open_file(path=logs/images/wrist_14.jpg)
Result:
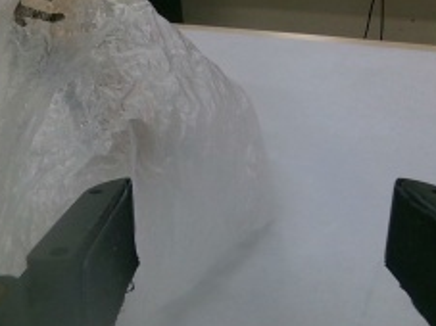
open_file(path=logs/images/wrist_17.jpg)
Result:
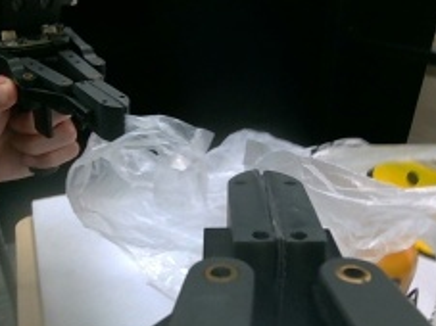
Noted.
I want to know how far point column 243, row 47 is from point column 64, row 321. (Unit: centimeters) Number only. 129.6
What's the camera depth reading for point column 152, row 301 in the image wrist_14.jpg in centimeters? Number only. 20.7
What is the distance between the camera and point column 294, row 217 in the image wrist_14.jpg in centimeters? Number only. 24.8
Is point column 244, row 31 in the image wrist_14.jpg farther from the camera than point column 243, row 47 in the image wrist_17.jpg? Nope.
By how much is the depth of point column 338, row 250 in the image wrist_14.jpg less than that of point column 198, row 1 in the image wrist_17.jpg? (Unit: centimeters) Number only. 117.0
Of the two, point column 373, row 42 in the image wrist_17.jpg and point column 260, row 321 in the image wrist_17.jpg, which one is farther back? point column 373, row 42 in the image wrist_17.jpg
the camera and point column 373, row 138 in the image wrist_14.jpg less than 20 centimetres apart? Nope.
